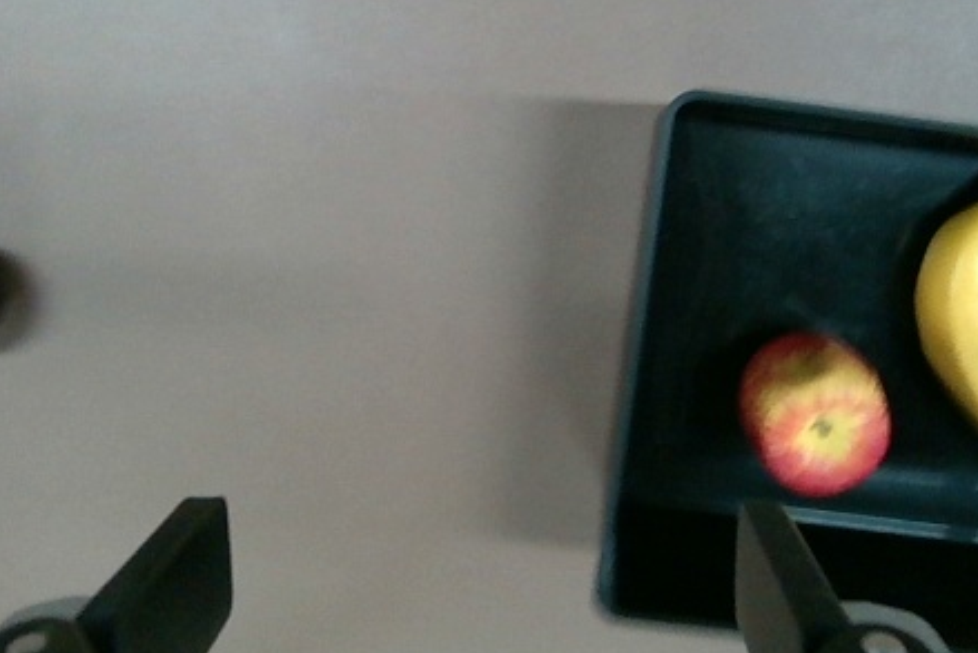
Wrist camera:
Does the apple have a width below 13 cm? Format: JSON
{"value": true}
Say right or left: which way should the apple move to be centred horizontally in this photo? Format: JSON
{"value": "left"}
